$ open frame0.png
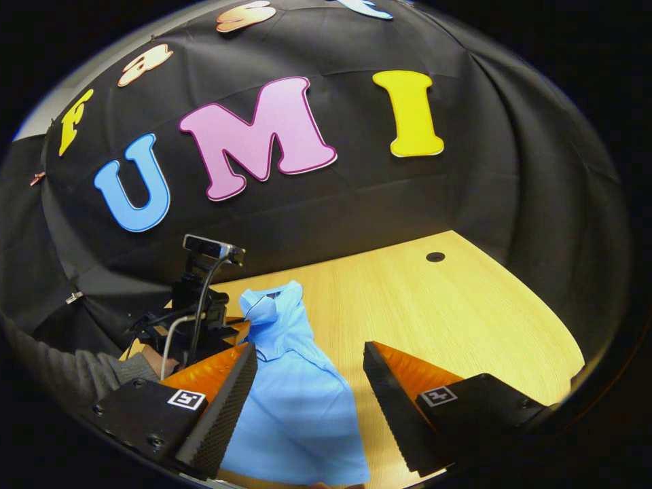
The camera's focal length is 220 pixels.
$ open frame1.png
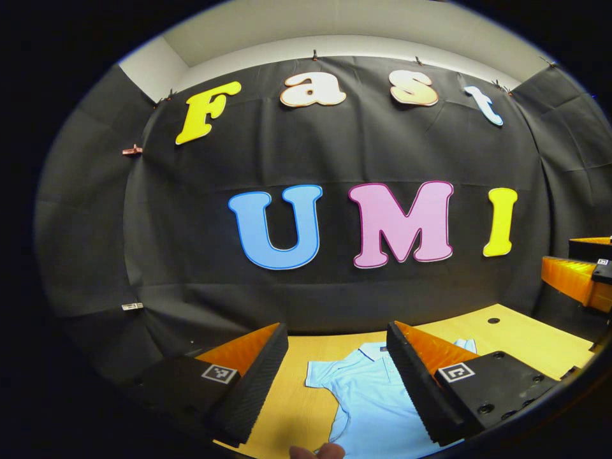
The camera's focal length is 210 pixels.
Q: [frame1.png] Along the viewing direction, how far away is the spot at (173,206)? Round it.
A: 65 cm.
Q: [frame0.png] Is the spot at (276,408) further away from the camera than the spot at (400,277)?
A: No.
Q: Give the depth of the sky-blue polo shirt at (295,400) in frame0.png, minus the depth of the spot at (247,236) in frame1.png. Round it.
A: -39 cm.
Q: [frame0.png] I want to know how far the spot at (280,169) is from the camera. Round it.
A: 53 cm.
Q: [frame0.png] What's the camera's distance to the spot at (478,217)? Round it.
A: 63 cm.
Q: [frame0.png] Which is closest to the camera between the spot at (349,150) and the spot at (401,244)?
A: The spot at (349,150).
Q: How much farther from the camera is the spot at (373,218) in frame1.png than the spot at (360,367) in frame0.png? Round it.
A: 30 cm.
